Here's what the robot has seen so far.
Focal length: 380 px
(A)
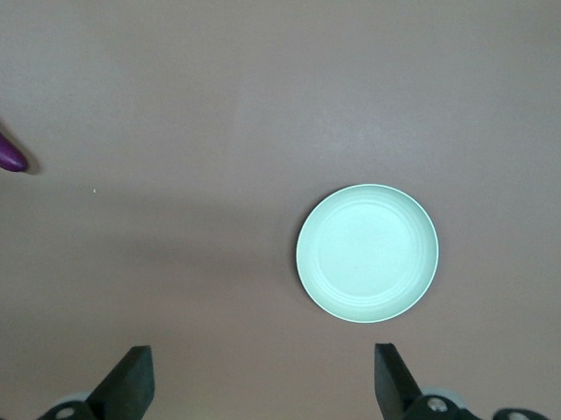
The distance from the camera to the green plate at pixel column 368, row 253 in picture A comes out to sixty centimetres.
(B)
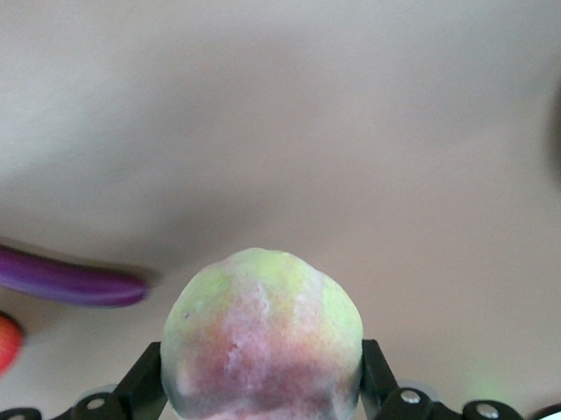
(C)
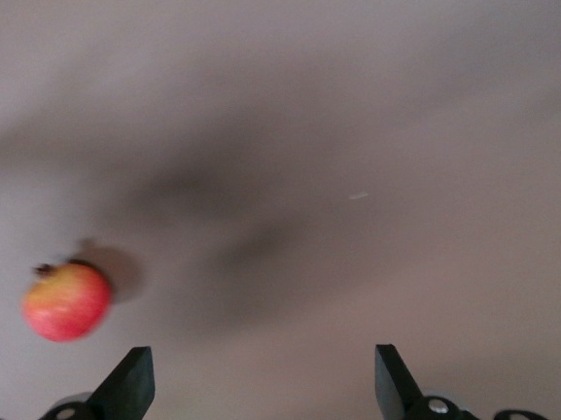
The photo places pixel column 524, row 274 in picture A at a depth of sixty centimetres.
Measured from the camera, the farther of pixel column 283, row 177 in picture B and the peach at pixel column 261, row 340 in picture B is pixel column 283, row 177 in picture B.
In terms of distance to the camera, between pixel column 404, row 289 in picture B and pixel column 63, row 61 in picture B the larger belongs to pixel column 404, row 289 in picture B.
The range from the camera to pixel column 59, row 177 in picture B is thirty-seven centimetres.
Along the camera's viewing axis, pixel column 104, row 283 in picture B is thirty-nine centimetres out.
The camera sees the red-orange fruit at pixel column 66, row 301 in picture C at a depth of thirty-six centimetres.
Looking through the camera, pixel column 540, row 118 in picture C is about twenty-nine centimetres away.
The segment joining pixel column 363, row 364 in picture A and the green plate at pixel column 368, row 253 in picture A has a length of twenty centimetres.
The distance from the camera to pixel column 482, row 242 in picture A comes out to sixty centimetres.
